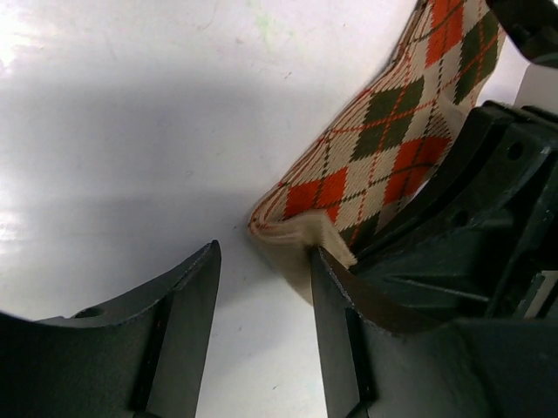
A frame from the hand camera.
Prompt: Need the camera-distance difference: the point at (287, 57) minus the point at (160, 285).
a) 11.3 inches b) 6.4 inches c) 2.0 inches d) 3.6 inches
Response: c) 2.0 inches

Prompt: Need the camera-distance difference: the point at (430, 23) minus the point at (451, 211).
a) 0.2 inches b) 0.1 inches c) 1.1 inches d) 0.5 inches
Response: c) 1.1 inches

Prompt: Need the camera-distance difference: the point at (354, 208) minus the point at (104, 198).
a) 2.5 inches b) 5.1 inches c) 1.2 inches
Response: a) 2.5 inches

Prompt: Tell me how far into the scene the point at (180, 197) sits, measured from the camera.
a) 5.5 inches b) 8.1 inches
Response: a) 5.5 inches

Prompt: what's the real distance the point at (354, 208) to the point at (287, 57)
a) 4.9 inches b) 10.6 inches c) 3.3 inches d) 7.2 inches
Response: c) 3.3 inches

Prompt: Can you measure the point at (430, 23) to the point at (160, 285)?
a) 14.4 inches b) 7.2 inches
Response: b) 7.2 inches

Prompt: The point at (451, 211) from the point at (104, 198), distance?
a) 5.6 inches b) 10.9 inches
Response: a) 5.6 inches

